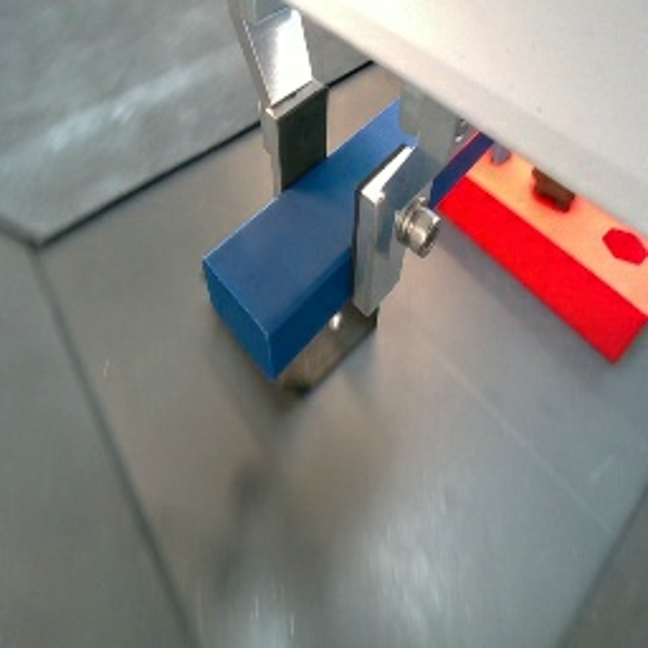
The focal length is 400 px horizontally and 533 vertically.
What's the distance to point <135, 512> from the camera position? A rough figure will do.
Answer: 284 mm
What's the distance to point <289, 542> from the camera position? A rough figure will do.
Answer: 272 mm
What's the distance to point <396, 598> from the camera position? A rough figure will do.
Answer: 254 mm
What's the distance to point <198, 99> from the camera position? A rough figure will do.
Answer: 491 mm
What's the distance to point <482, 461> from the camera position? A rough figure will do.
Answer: 297 mm
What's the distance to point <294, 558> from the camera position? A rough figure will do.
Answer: 267 mm
